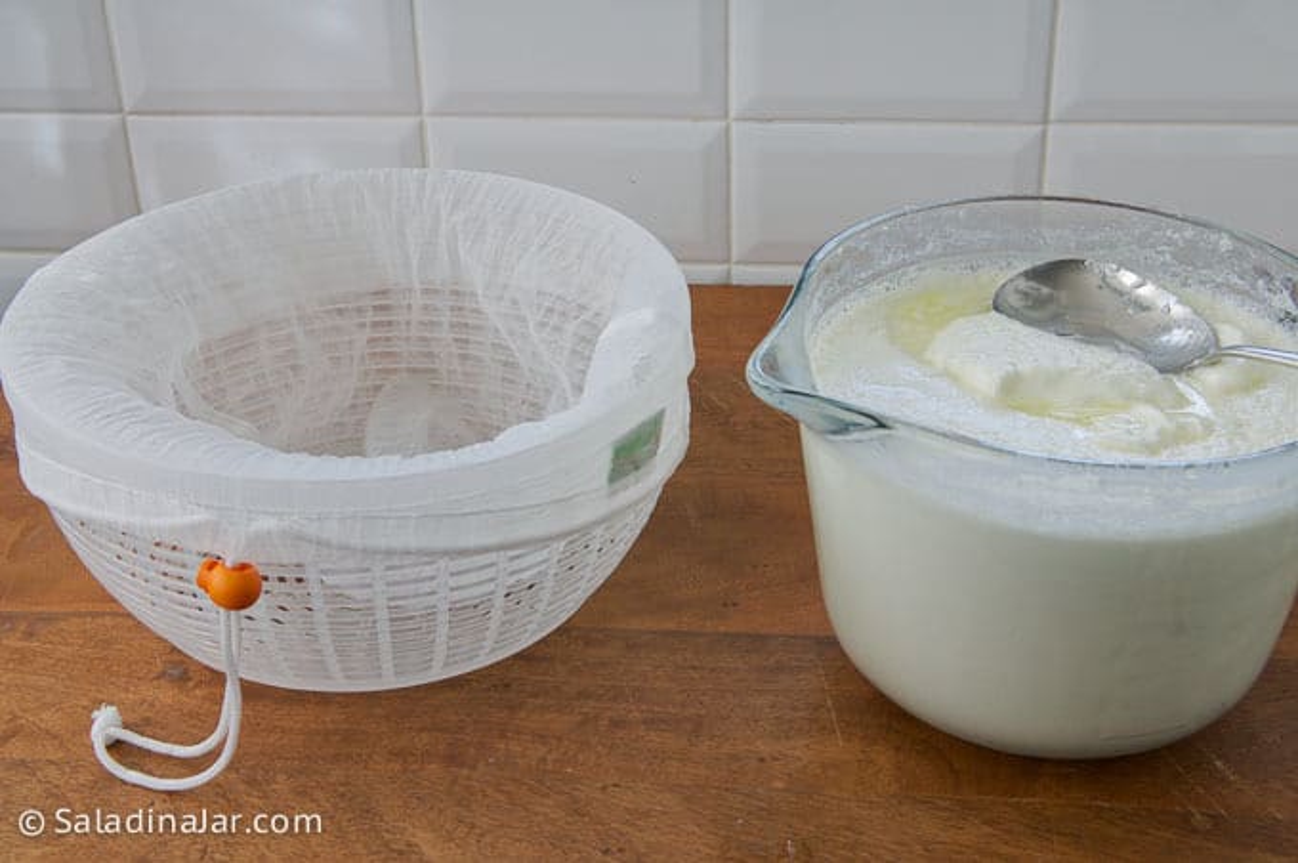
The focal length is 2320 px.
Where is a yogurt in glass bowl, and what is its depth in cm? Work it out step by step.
Location: (1043, 474)
Endpoints: (875, 222), (1207, 722)
Span in pixels = sqrt((1207 - 875)^2 + (722 - 222)^2) = 600 px
True span: about 21.4 cm
Distance = focal length * true span / span in pixels = 2320 * 21.4 / 600 = 82.7 cm
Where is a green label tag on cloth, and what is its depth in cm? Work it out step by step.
Location: (636, 449)
Endpoints: (609, 484), (661, 411)
Span in pixels = sqrt((661 - 609)^2 + (484 - 411)^2) = 90 px
True span: about 3.3 cm
Distance = focal length * true span / span in pixels = 2320 * 3.3 / 90 = 85.1 cm
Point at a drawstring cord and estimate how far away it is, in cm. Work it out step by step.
Location: (226, 730)
Endpoints: (142, 785), (254, 568)
Span in pixels = sqrt((254 - 142)^2 + (785 - 568)^2) = 244 px
True span: about 8.5 cm
Distance = focal length * true span / span in pixels = 2320 * 8.5 / 244 = 80.8 cm
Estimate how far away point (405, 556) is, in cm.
81.6
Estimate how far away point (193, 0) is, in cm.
123.4
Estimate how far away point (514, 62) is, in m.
1.233
